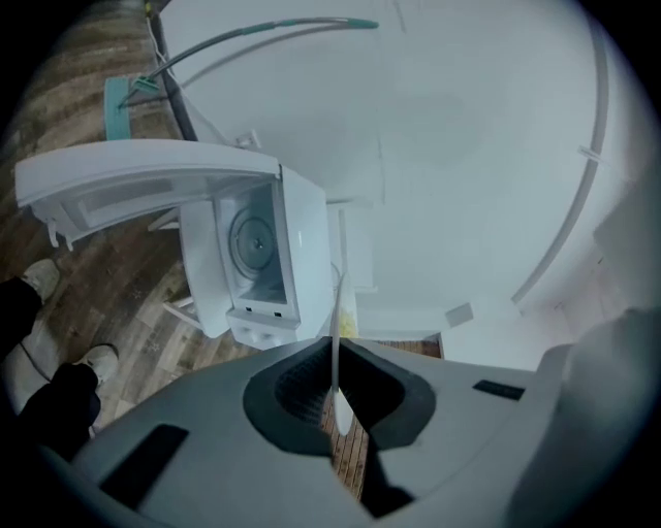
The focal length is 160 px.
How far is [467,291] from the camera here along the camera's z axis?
0.94m

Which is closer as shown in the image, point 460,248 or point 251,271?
point 251,271

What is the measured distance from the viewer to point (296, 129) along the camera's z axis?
0.48m

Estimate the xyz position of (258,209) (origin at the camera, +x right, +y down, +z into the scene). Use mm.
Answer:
(-251, -181, 491)

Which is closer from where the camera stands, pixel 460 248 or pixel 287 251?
pixel 287 251

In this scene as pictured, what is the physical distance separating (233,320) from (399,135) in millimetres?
805

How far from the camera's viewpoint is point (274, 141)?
517 millimetres

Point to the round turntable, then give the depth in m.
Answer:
(255, 240), 0.499 m

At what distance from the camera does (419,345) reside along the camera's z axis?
121.9 centimetres

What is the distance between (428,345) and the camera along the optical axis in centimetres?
119.8

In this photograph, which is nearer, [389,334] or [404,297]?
[404,297]

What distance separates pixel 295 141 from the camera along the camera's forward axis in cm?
51.1

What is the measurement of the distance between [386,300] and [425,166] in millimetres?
936

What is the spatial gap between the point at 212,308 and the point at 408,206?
818 mm

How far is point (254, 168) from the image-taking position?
0.23m

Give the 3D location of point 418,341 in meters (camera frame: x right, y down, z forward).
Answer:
(0.804, 0.740, 1.248)

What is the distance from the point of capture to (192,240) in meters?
0.33

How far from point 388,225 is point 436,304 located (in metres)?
0.86
